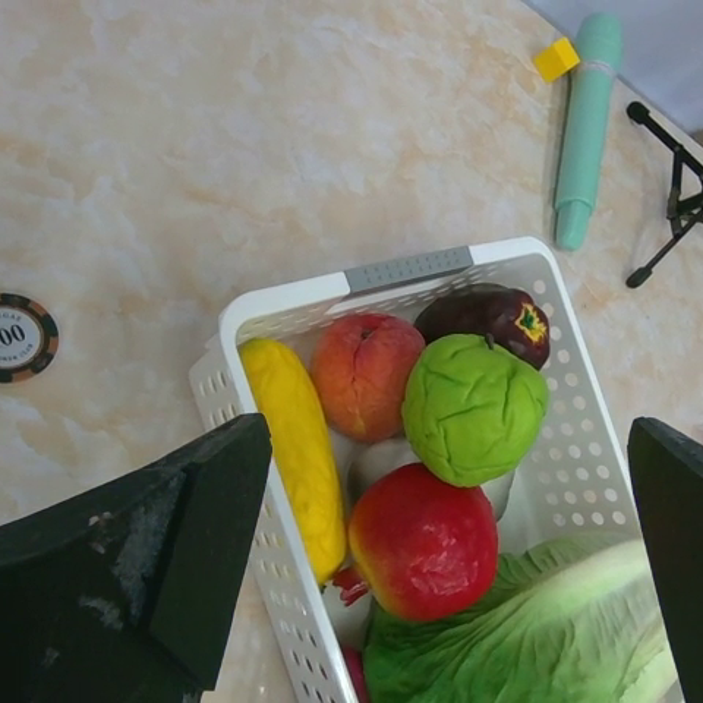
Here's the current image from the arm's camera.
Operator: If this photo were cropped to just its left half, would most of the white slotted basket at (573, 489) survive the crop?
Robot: No
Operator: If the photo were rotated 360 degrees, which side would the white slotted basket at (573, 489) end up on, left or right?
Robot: Right
